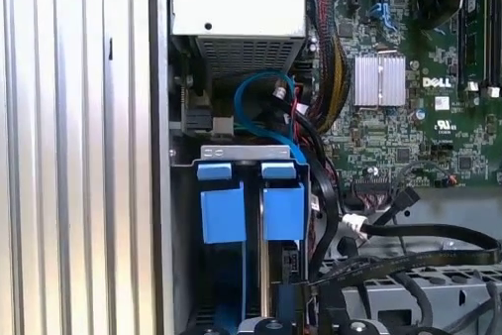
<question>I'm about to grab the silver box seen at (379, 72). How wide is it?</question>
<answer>Something like 1.7 inches.</answer>
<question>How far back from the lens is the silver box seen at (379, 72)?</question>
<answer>Looks like 12.9 inches.</answer>
